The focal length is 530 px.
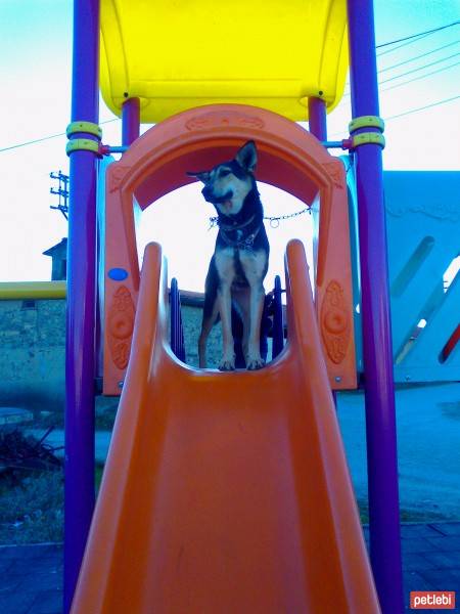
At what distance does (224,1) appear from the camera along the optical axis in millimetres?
4102

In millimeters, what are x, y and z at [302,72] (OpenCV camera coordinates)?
(638, -2077, 4672)

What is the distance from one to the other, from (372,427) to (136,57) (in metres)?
3.58

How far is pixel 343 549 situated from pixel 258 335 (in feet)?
5.89

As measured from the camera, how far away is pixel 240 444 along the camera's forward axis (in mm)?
2457

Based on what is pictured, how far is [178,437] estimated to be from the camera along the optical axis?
2463 millimetres

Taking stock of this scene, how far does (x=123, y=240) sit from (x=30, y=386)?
7.19 metres

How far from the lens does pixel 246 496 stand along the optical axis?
2219mm

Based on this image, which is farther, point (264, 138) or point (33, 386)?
point (33, 386)

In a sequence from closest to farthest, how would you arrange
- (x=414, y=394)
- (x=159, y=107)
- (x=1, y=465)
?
1. (x=159, y=107)
2. (x=1, y=465)
3. (x=414, y=394)

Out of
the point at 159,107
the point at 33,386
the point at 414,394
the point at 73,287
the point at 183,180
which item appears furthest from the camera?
the point at 414,394

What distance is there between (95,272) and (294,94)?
9.13ft

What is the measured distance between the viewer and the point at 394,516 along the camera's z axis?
289cm

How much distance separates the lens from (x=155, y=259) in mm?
2984

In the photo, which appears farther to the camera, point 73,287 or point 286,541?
point 73,287

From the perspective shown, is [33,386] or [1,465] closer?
[1,465]

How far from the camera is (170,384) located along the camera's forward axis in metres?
2.78

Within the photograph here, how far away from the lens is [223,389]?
9.33 feet

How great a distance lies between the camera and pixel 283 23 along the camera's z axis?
169 inches

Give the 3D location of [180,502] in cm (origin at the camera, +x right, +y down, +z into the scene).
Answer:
(-20, 81, 218)

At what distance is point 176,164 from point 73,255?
102 cm

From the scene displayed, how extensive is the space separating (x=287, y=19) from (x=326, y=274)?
7.65 feet

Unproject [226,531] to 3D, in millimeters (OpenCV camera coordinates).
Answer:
(-14, 893, 2102)
